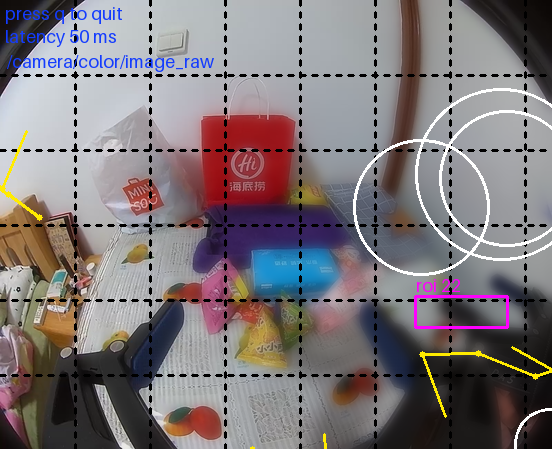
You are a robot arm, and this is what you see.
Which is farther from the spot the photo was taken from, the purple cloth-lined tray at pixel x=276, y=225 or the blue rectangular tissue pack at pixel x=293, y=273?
the purple cloth-lined tray
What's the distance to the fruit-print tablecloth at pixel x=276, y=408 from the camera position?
approximately 225 millimetres
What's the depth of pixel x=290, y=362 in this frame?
approximately 281 millimetres
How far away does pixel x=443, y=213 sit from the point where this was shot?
approximately 544 millimetres
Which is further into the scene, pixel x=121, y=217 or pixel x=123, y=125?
pixel x=121, y=217
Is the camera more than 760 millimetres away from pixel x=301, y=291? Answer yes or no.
no
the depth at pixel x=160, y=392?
approximately 216 millimetres
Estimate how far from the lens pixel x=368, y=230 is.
approximately 520 millimetres
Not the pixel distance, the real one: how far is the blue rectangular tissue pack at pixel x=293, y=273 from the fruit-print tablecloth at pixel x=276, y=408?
approximately 222 millimetres
